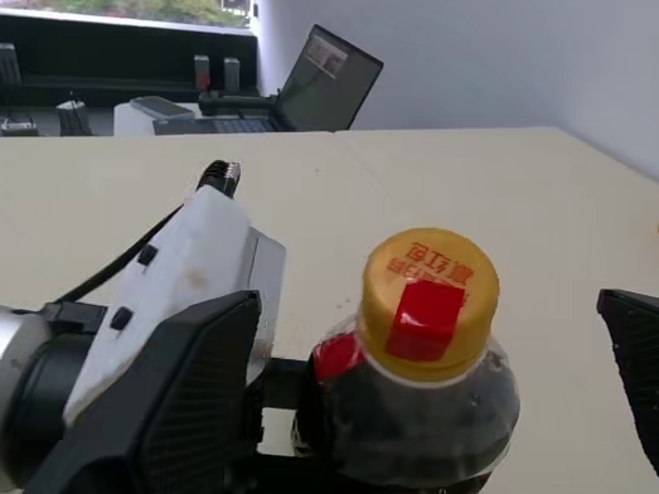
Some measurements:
I'd like to know the width of the bottle near (408, 402). Answer in centimeters.
5.6

Range to the bottle near (408, 402) (centimeters)?
11.9

